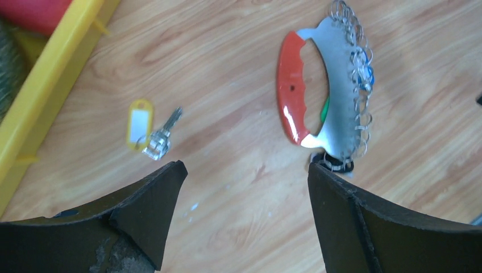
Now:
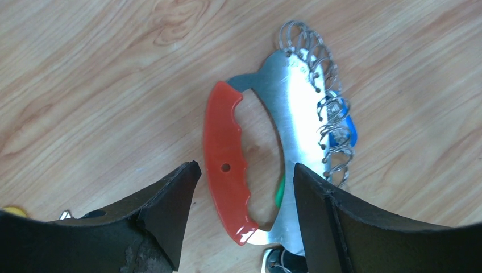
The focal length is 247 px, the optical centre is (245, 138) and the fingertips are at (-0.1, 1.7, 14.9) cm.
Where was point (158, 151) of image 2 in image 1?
[247, 73]
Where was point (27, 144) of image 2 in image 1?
[161, 56]
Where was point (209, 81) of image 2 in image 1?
[284, 31]
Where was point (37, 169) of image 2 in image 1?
[164, 74]
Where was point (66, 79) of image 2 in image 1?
[193, 17]
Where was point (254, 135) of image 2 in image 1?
[310, 70]
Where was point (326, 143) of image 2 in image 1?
[356, 80]
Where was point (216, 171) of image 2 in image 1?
[284, 90]
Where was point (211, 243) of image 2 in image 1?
[275, 144]
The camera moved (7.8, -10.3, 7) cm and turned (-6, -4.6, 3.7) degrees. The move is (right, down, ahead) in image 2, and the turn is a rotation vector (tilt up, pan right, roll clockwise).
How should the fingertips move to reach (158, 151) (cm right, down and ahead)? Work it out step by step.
Same point in image 1: (247, 73)
Lens distortion: small
Without the rotation = (247, 73) rotated by (6, 4.6, -3.7) degrees = (262, 44)
Disparity in y = 44 − 151 = -107 px
Pixels from centre = 44 − 138 = -94 px
Depth = (focal length × move down − pixels from centre × move ahead) ÷ disparity = (247 × (-10.3) − (-94) × 7) ÷ (-107) = (-2544.1 − (-658)) ÷ (-107) = -1886.1 ÷ (-107) = 17.6 cm
Right of the camera = (x − centre x) × depth ÷ focal length = (158 − 245) × 17.6 ÷ 247 = -6.2 cm
Down from the camera = (y − centre y) × depth ÷ focal length = (151 − 138) × 17.6 ÷ 247 = 0.9 cm
From the fingertips = (right, down, depth) − fingertips = (-6.2, 0.9, 17.6) − (-0.1, 1.7, 14.9) = (-6.1, -0.8, 2.7) cm
Between the fingers? no
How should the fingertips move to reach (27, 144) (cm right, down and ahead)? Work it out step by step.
Same point in image 1: (161, 56)
Lens distortion: small
Without the rotation = (161, 56) rotated by (6, 4.6, -3.7) degrees = (174, 34)
Disparity in x = 174 − 27 = 147 px
Pixels from centre = 174 − 245 = -71 px
Depth = (focal length × move right − pixels from centre × move ahead) ÷ disparity = (247 × 7.8 − (-71) × 7) ÷ 147 = (1926.6 − (-497)) ÷ 147 = 2423.6 ÷ 147 = 16.5 cm
Right of the camera ≈ -14.8 cm
Down from the camera ≈ 0.4 cm
From the fingertips = (right, down, depth) − fingertips = (-14.8, 0.4, 16.5) − (-0.1, 1.7, 14.9) = (-14.7, -1.3, 1.6) cm
Between the fingers? no
